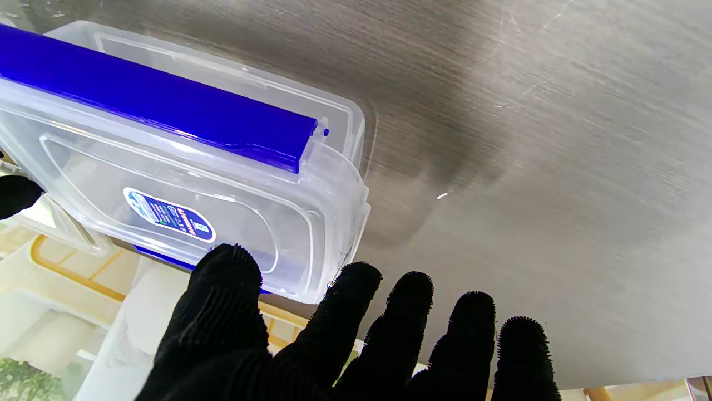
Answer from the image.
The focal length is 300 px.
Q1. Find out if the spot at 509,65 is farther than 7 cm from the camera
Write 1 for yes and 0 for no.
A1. 1

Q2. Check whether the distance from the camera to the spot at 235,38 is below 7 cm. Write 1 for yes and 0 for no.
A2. 0

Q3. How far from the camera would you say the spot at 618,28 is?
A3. 11.0 cm

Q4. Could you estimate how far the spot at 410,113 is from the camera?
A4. 16.2 cm

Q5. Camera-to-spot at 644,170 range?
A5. 14.9 cm

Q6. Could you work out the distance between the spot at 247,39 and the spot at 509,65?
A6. 12.6 cm

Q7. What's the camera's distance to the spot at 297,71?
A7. 16.0 cm

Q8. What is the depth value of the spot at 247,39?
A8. 15.5 cm

